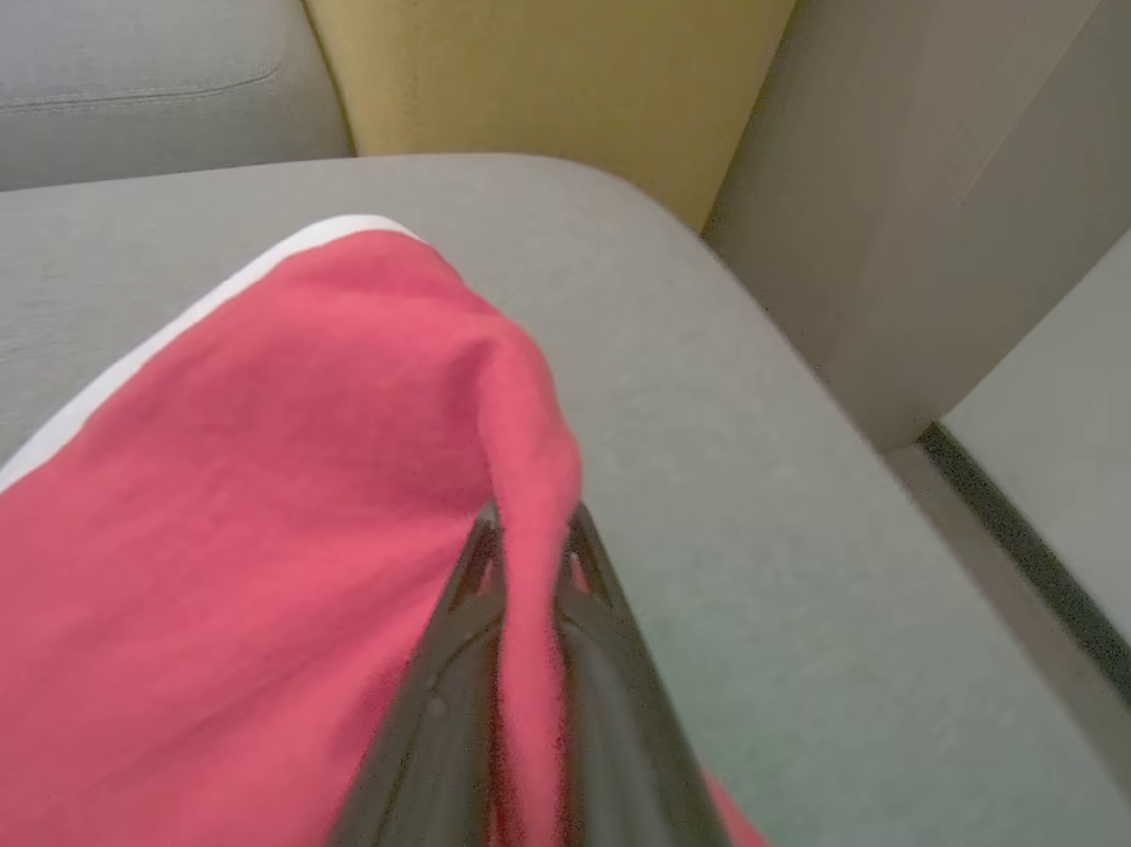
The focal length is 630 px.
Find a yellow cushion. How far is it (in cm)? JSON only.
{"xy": [583, 58], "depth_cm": 40.7}
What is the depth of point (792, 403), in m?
0.251
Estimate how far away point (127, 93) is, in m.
0.406
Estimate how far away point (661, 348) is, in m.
0.258
